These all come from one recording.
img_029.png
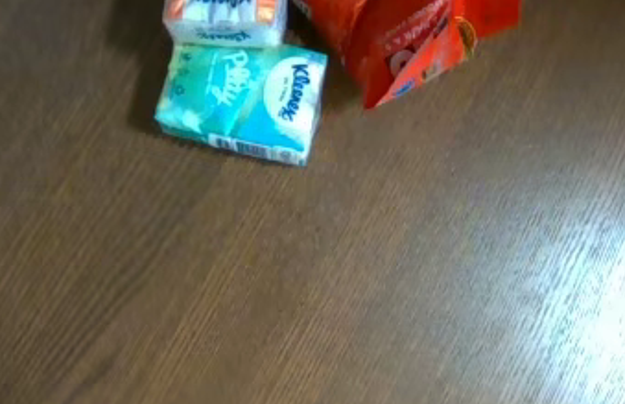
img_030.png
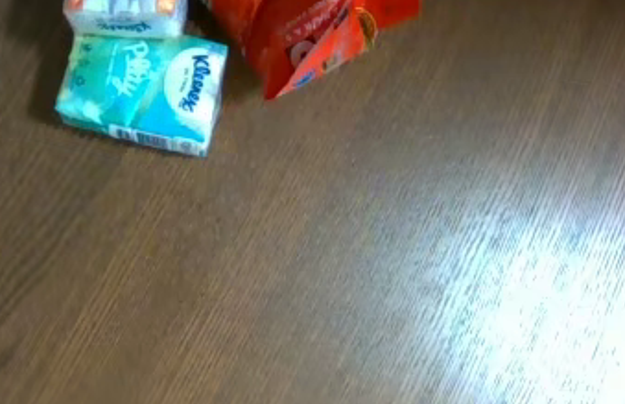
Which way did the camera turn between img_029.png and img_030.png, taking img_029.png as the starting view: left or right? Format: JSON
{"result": "right"}
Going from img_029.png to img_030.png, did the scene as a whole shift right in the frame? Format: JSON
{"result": "no"}
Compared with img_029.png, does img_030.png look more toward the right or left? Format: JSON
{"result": "right"}
